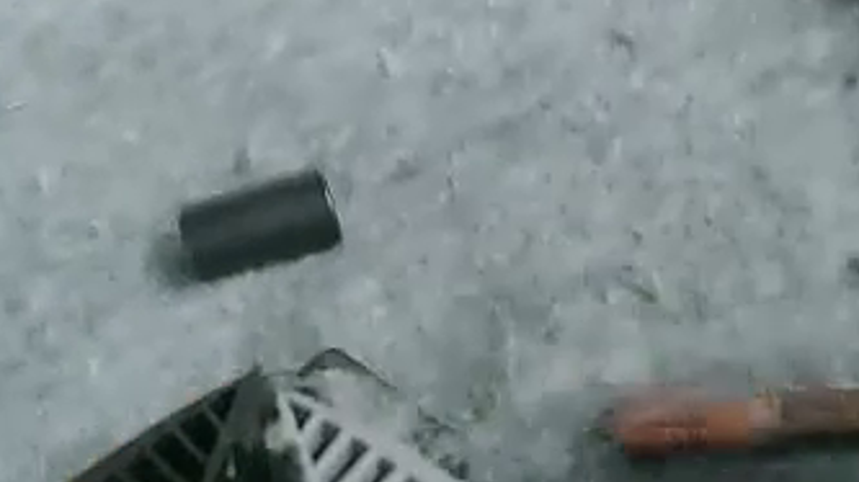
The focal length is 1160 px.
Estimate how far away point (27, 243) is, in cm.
28.3
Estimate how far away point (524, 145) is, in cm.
27.2
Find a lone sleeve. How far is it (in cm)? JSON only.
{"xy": [259, 222], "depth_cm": 25.5}
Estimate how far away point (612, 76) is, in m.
0.28
